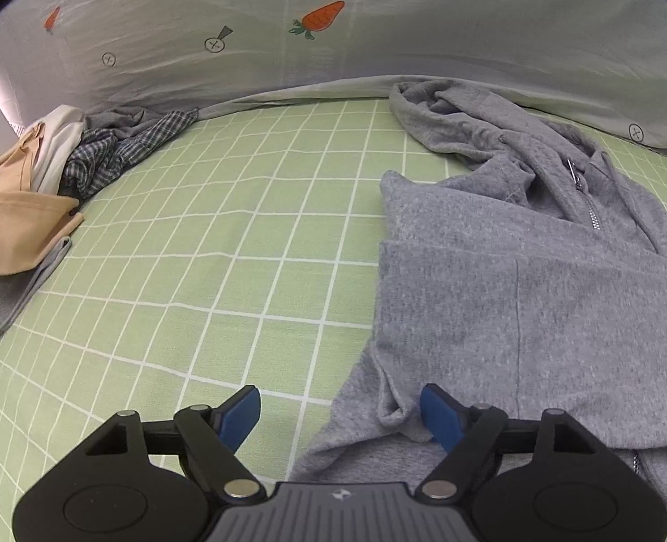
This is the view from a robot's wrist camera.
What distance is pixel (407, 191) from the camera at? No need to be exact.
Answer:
21 cm
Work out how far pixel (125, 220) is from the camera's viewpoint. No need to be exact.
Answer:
30 cm
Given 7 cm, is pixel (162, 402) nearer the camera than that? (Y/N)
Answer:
N
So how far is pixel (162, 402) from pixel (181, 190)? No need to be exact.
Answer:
22 cm
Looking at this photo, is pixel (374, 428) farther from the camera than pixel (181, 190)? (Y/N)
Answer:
N
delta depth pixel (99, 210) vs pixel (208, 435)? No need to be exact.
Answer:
25 cm
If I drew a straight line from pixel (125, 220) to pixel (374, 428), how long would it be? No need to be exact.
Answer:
32 cm
